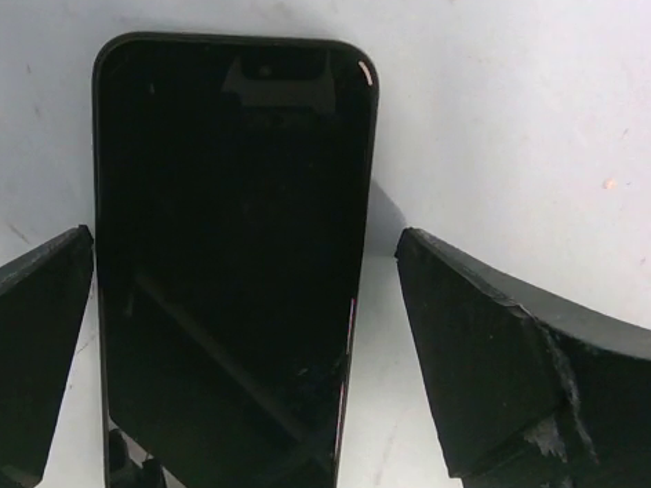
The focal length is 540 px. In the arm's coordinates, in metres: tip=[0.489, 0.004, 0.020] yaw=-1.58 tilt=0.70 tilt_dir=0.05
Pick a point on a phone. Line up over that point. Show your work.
Phone: pixel (235, 142)
Spot straight below the gripper: (244, 242)
Error right in the picture ~ -0.001 m
Error up in the picture ~ 0.028 m
Picture right, in the arm's axes = (cos(yaw), sin(yaw)) = (cos(-1.58), sin(-1.58)) = (-0.009, -1.000)
Picture up, in the arm's axes = (-sin(yaw), cos(yaw)) = (1.000, -0.009)
Move = error right * picture right + error up * picture up = -0.001 * (-0.009, -1.000) + 0.028 * (1.000, -0.009) = (0.028, 0.001) m
Target = tip + move = (0.489, 0.004) + (0.028, 0.001) = (0.517, 0.005) m
Distance to move = sqrt(0.028**2 + 0.001**2) = 0.028 m
Lined up before the move (within 0.02 m)? 0.028 >= 0.02, so no
